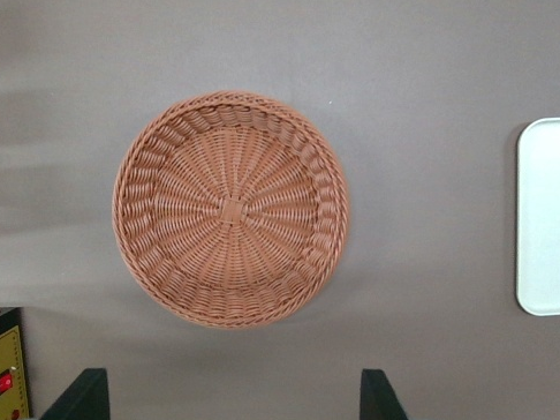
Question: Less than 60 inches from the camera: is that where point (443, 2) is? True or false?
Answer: True.

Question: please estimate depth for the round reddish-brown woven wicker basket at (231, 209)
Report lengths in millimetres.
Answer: 593 millimetres.

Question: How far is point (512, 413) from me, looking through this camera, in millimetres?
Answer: 629 millimetres.

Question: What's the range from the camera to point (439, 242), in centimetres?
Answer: 61.0 centimetres.

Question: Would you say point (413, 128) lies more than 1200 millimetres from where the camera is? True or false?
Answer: False.

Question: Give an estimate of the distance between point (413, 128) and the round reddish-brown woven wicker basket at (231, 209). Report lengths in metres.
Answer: 0.262 metres.

